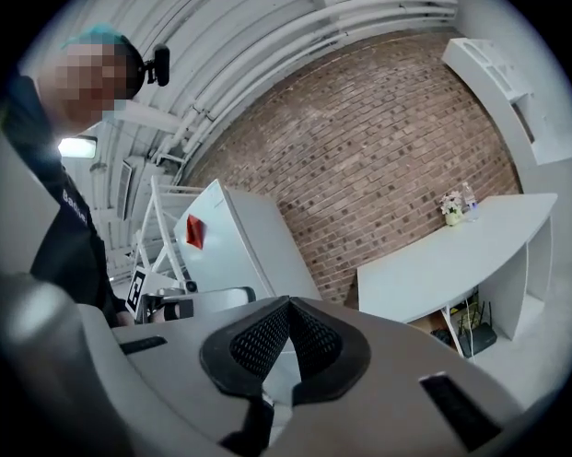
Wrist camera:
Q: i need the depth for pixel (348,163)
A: approximately 86.1 cm
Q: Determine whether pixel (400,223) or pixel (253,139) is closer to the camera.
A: pixel (400,223)
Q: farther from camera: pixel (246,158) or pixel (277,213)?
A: pixel (246,158)
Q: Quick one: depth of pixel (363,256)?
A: approximately 89.1 cm
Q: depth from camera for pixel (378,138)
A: approximately 75.2 cm
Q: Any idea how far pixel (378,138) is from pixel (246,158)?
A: approximately 109.4 cm
